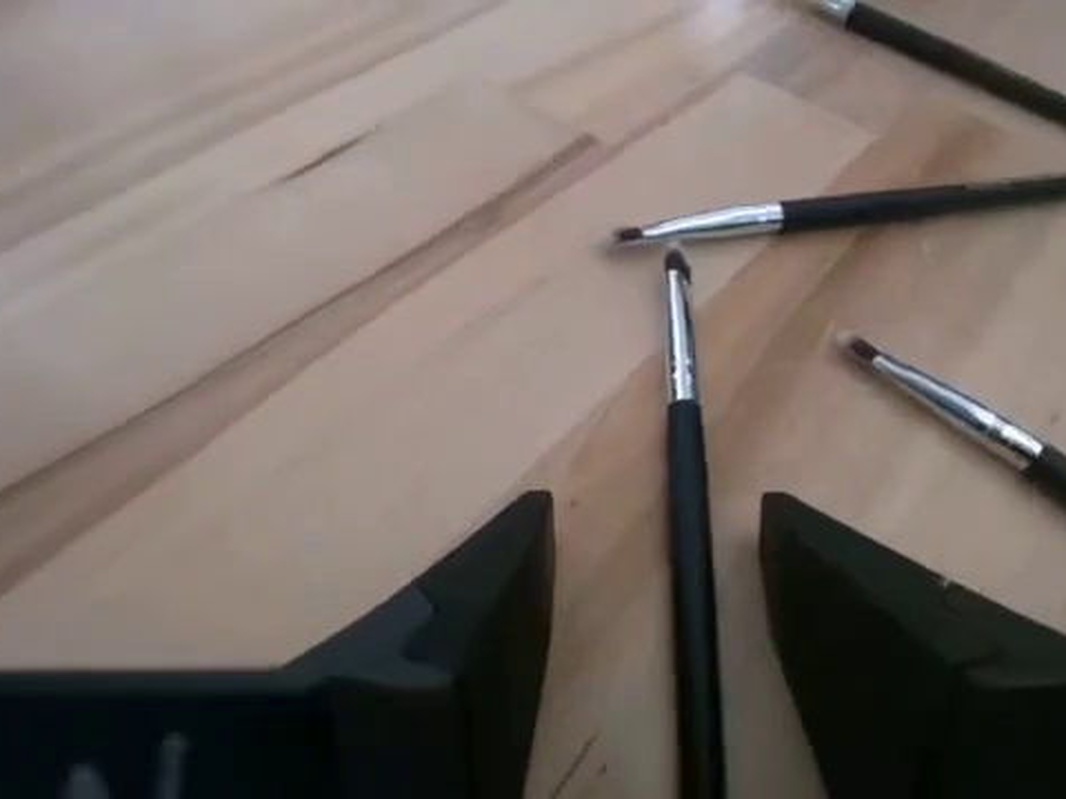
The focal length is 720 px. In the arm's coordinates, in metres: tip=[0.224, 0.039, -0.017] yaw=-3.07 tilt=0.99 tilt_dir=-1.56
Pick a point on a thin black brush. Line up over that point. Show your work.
Thin black brush: pixel (689, 553)
Going straight down, the gripper lands at: (661, 531)
Gap right in the image ≈ 0.005 m
Gap up in the image ≈ -0.004 m
Image right, in the arm's axes = (cos(yaw), sin(yaw)) = (cos(-3.07), sin(-3.07)) = (-0.997, -0.072)
Image up, in the arm's axes = (-sin(yaw), cos(yaw)) = (0.072, -0.997)
Move = gap right × image right + gap up × image up = 0.005 × (-0.997, -0.072) + (-0.004) × (0.072, -0.997) = (-0.005, 0.004) m
Target = tip + move = (0.224, 0.039) + (-0.005, 0.004) = (0.219, 0.043) m
Distance to move = √((-0.005)² + 0.004²) = 0.006 m
Lined up before the move (within 0.02 m)? 0.006 < 0.02, so yes
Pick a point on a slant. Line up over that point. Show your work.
Slant: pixel (1053, 464)
Going straight down, the gripper lands at: (661, 531)
Gap right in the image ≈ 0.066 m
Gap up in the image ≈ 0.013 m
Image right, in the arm's axes = (cos(yaw), sin(yaw)) = (cos(-3.07), sin(-3.07)) = (-0.997, -0.072)
Image up, in the arm's axes = (-sin(yaw), cos(yaw)) = (0.072, -0.997)
Move = gap right × image right + gap up × image up = 0.066 × (-0.997, -0.072) + 0.013 × (0.072, -0.997) = (-0.065, -0.018) m
Target = tip + move = (0.224, 0.039) + (-0.065, -0.018) = (0.159, 0.021) m
Distance to move = √((-0.065)² + (-0.018)²) = 0.067 m
Lined up before the move (within 0.02 m)? 0.067 ≥ 0.02, so no
